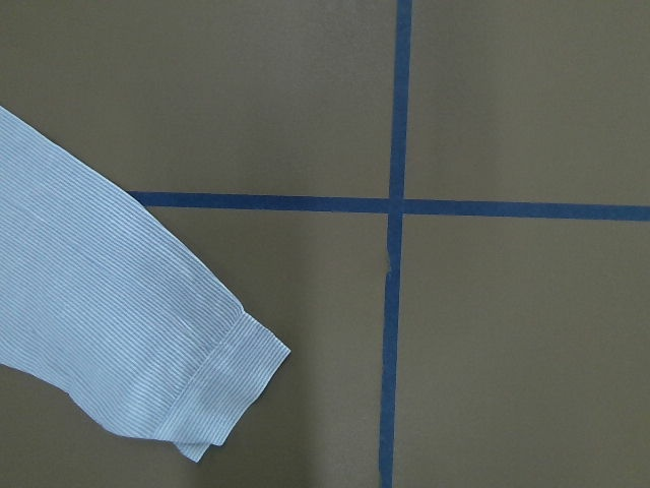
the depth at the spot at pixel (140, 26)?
0.322 metres
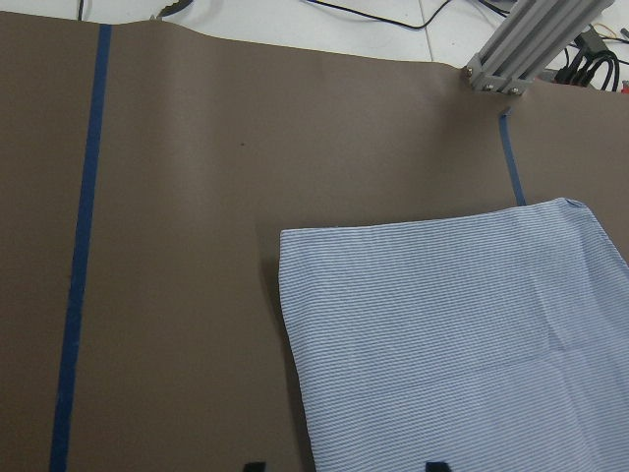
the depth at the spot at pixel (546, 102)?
0.524 metres
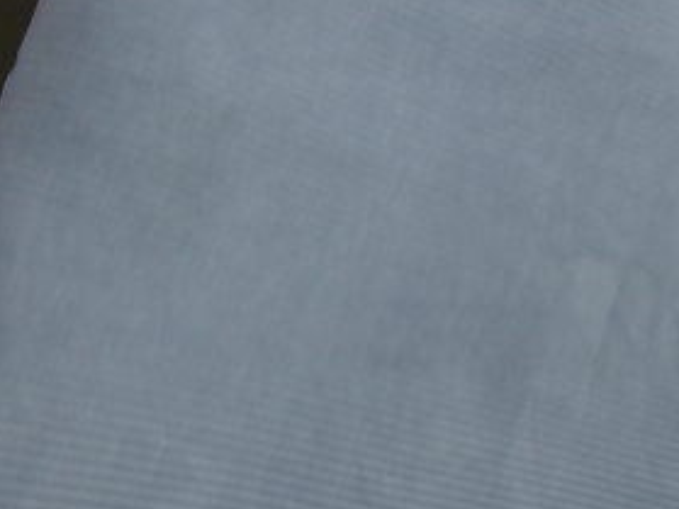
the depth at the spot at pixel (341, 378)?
0.260 metres
